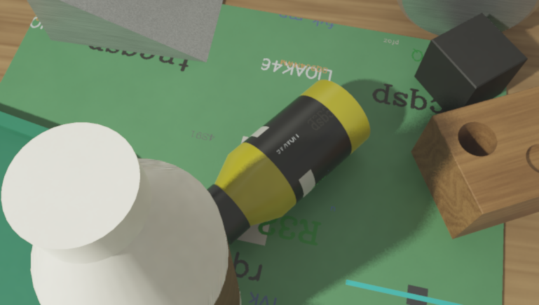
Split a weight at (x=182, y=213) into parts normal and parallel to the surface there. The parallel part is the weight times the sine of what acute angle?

Approx. 64°.

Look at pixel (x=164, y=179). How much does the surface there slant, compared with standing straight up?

Approx. 26°.

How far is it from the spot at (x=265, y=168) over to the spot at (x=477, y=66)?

Approx. 13.5 centimeters.

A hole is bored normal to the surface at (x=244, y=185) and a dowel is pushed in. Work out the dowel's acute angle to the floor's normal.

Approx. 25°.

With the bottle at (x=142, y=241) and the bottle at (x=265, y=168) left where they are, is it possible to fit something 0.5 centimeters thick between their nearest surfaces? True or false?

True.

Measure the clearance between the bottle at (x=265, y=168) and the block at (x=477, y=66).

Approx. 6.0 centimeters.

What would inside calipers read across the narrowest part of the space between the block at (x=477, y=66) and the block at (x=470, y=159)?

Approx. 1.1 centimeters.

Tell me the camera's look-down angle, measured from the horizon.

Approx. 65°.

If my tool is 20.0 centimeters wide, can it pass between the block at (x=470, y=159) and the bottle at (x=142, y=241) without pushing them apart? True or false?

False.

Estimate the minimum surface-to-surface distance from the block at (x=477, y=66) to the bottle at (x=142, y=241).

Approx. 16.2 centimeters.

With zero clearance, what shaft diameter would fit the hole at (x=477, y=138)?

Approx. 2.0 centimeters.

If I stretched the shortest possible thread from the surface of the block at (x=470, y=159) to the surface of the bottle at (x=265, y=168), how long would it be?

Approx. 2.9 centimeters.

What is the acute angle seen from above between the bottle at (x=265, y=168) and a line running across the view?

Approx. 43°.

